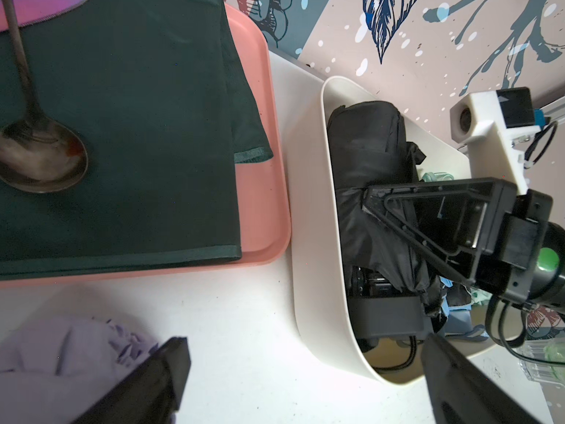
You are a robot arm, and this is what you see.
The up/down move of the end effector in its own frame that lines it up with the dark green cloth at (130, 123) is 0.057m up.
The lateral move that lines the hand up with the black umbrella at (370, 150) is 0.047m right.
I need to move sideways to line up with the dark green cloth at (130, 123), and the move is 0.127m left.
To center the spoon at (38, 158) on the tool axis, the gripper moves 0.147m left and 0.048m up.
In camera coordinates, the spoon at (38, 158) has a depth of 0.135m.
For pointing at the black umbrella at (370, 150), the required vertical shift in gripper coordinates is up.
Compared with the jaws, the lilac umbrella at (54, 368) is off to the left.
